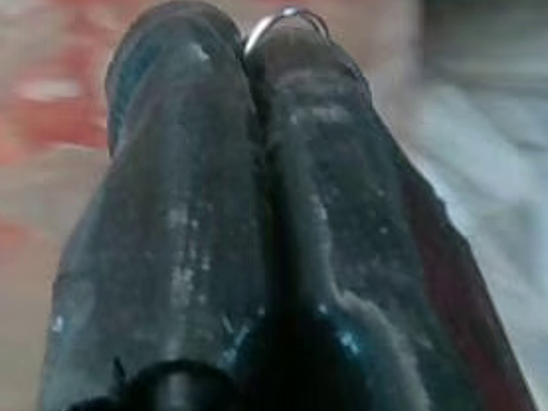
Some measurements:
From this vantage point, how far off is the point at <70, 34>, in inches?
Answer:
13.8 inches
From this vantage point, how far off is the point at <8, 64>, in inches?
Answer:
13.8 inches
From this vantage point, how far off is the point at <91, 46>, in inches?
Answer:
14.1 inches
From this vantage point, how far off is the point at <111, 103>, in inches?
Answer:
3.4 inches
